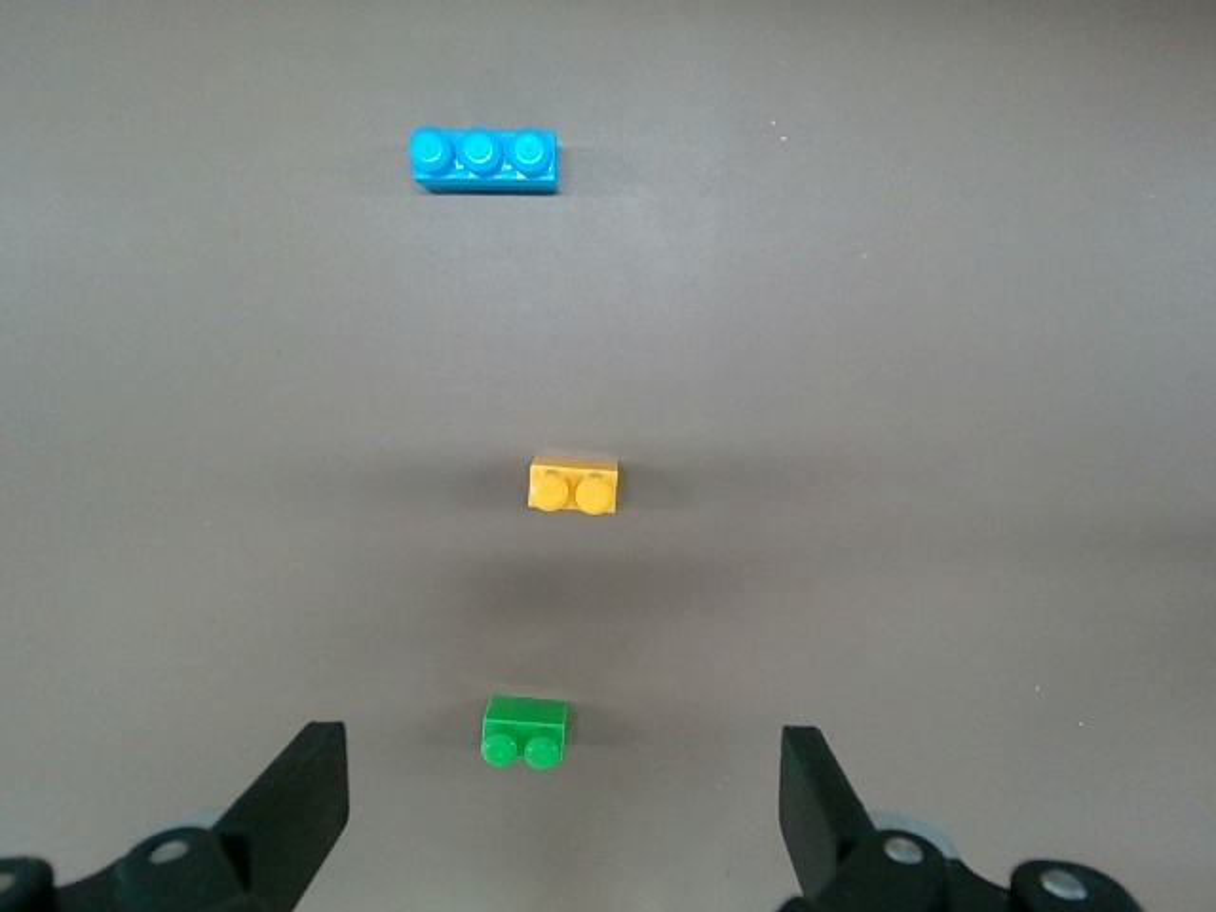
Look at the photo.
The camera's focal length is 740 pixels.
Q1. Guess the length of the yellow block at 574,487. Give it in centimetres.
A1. Approximately 6.3 centimetres.

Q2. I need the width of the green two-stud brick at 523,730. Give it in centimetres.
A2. Approximately 4.6 centimetres.

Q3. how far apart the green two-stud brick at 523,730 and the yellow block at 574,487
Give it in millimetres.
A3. Roughly 197 millimetres.

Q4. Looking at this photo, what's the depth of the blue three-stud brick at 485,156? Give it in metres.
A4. About 0.475 metres from the camera.

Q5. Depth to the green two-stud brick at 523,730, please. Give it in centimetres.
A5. I'd say 56.3 centimetres.

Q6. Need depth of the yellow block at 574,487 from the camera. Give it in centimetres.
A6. That's 52.3 centimetres.

